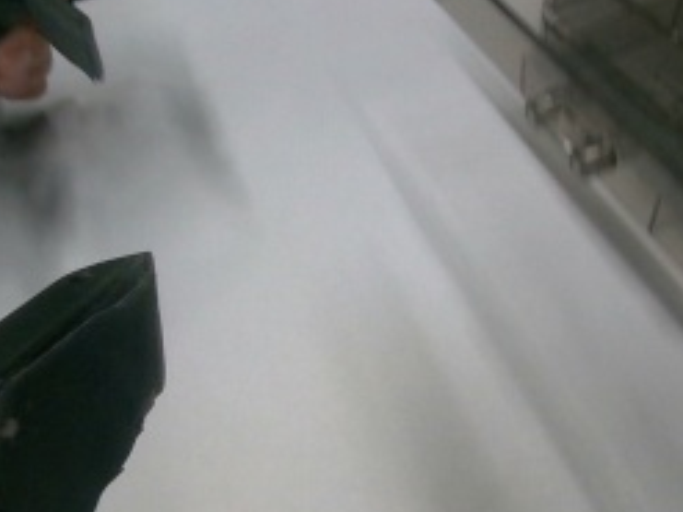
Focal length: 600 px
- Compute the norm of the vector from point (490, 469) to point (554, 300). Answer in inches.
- 2.9in
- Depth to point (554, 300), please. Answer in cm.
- 23.9cm
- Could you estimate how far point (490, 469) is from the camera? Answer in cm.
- 20.8cm
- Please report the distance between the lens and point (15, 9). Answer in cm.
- 25.6cm
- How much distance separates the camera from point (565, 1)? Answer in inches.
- 10.4in
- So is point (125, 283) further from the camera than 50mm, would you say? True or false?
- True
